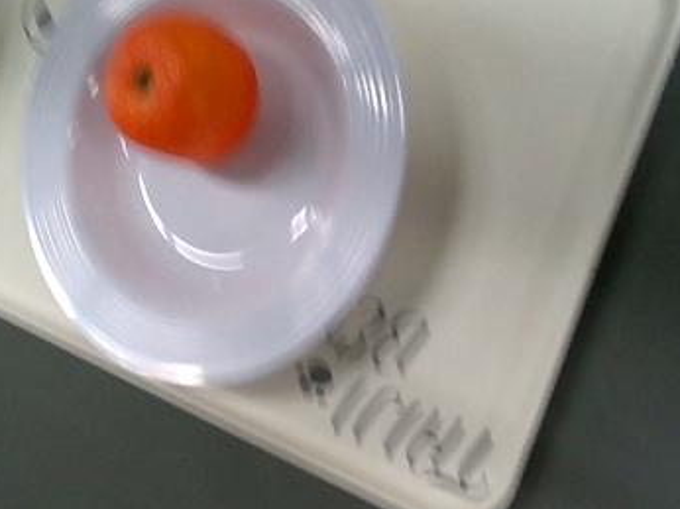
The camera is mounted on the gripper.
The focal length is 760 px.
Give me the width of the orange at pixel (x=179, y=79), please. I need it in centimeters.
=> 7.3 cm
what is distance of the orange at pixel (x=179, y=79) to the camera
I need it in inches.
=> 13.3 in
